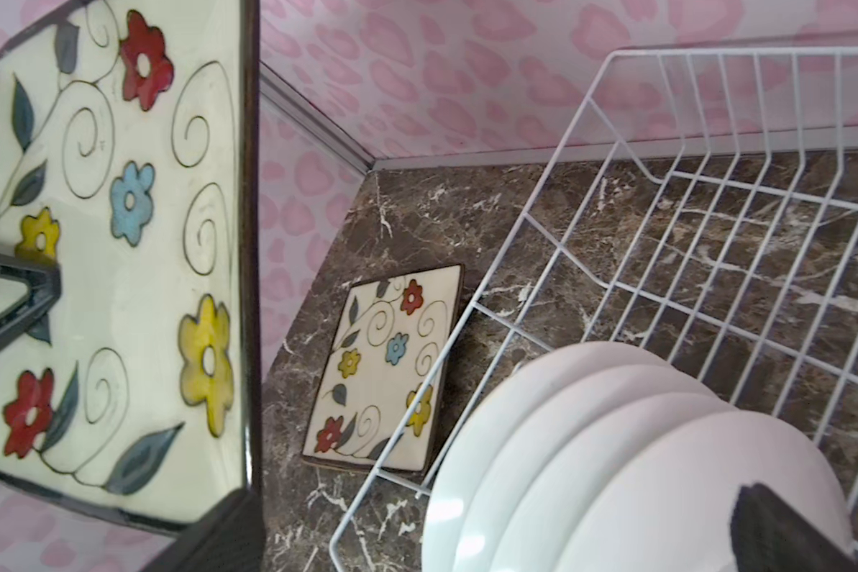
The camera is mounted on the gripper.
sideways offset of the square flowered plate near x=129, y=225 from fingertips:
left by 165 mm
forward gap from the fingertips along the tool axis to the square flowered plate near x=129, y=225:
132 mm
